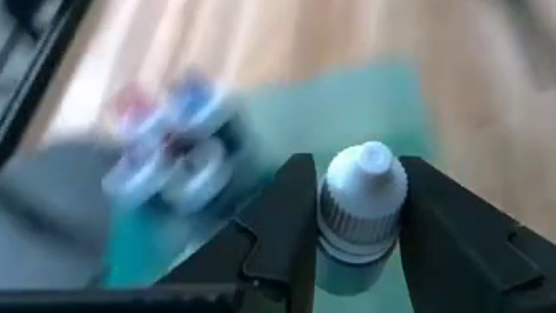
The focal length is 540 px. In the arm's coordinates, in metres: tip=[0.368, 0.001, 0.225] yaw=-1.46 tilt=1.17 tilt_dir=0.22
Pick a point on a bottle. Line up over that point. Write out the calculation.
Bottle: pixel (362, 202)
Going straight down, the gripper lands at: (367, 186)
Offset right in the image: about 0.001 m
Offset up in the image: about -0.011 m
Image right, in the arm's axes = (cos(yaw), sin(yaw)) = (cos(-1.46), sin(-1.46)) = (0.111, -0.994)
Image up, in the arm's axes = (-sin(yaw), cos(yaw)) = (0.994, 0.111)
Move = offset right * image right + offset up * image up = 0.001 * (0.111, -0.994) + (-0.011) * (0.994, 0.111) = (-0.011, -0.002) m
New position = tip + move = (0.368, 0.001) + (-0.011, -0.002) = (0.357, -0.001) m
Distance to move = sqrt((-0.011)^2 + (-0.002)^2) = 0.011 m
Already lined up (within 0.02 m)? 0.011 < 0.02, so yes
